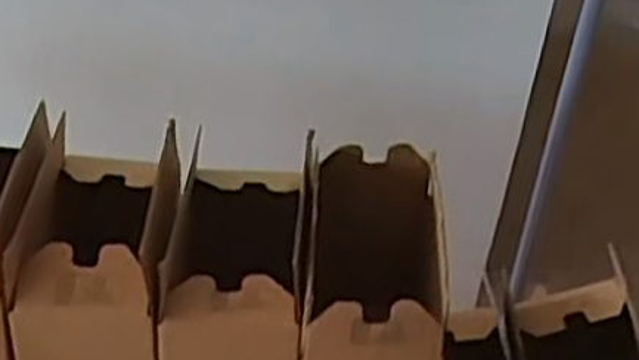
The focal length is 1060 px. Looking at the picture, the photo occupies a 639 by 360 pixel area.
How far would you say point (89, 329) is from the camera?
0.79m

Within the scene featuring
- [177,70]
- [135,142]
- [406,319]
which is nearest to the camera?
[406,319]

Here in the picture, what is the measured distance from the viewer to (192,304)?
802 millimetres

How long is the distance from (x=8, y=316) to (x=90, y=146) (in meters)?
0.41

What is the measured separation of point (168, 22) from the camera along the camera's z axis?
3.015 feet

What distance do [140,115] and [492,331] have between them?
43.2 centimetres

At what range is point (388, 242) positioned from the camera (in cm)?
97.7

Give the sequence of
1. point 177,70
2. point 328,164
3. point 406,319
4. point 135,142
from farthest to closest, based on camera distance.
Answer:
1. point 135,142
2. point 177,70
3. point 328,164
4. point 406,319

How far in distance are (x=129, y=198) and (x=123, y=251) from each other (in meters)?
0.11

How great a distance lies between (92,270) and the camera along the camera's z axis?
0.79 metres

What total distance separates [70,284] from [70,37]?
0.33m

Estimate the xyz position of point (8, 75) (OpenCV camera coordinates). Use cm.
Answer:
(-33.6, -11.2, 113.7)

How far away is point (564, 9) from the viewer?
1.03 meters

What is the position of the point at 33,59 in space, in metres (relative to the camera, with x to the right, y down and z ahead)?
(-0.296, -0.124, 1.091)

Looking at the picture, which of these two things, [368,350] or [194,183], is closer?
[368,350]

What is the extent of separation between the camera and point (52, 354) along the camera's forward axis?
31.69 inches

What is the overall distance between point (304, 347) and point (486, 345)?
0.42m

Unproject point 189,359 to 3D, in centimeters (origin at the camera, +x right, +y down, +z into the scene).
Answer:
(-9.9, 13.6, 80.0)

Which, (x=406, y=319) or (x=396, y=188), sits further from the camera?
(x=396, y=188)

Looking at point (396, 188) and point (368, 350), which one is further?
point (396, 188)

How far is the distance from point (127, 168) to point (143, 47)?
4.72 inches

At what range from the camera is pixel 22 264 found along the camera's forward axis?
0.77m

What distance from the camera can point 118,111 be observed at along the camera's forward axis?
1094mm
